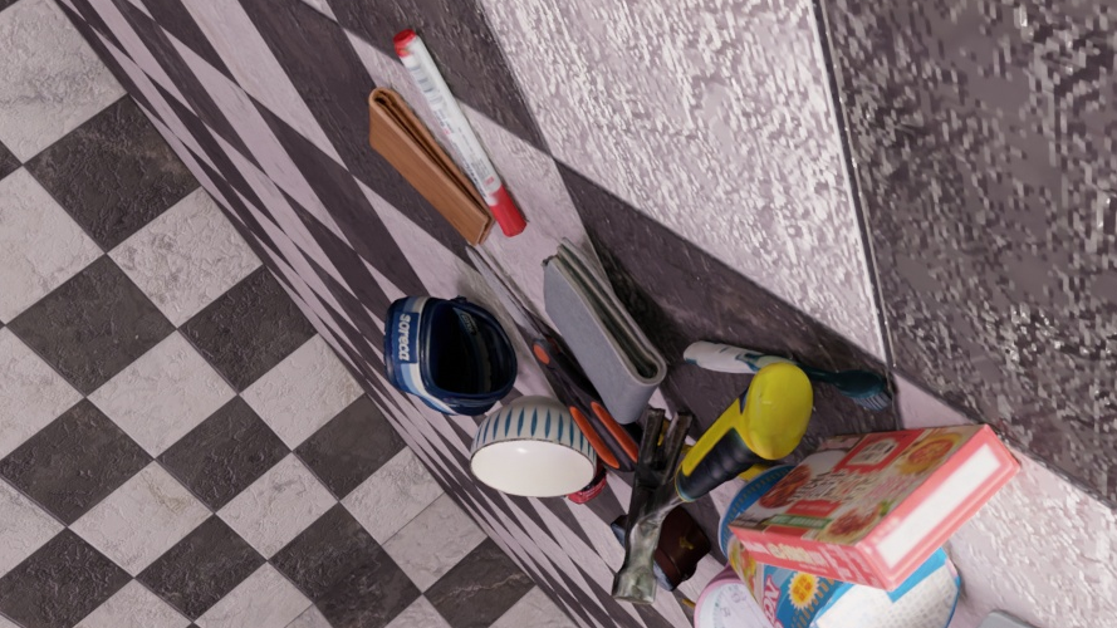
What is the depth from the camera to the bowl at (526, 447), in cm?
107.8
